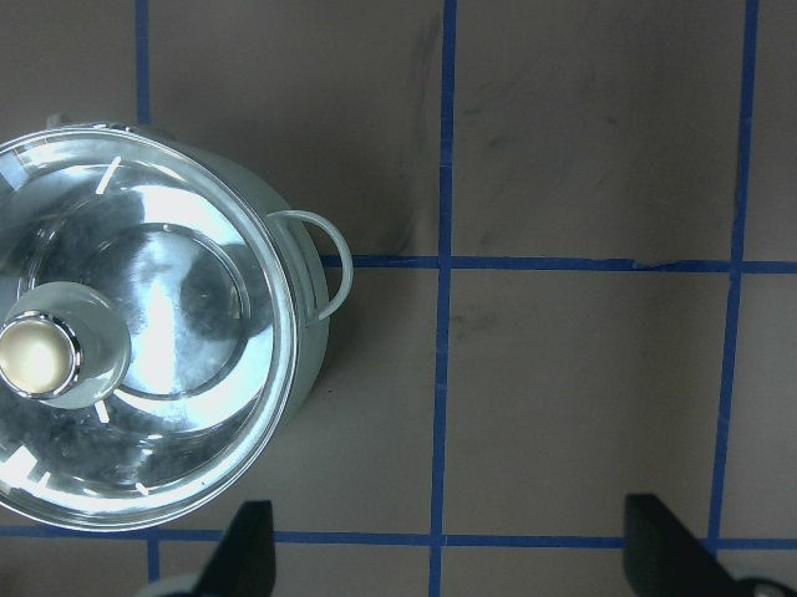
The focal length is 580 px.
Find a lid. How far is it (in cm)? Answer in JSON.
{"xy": [112, 212], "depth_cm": 39.7}
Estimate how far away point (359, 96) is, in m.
0.45
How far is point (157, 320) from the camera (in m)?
0.43
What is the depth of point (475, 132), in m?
0.46
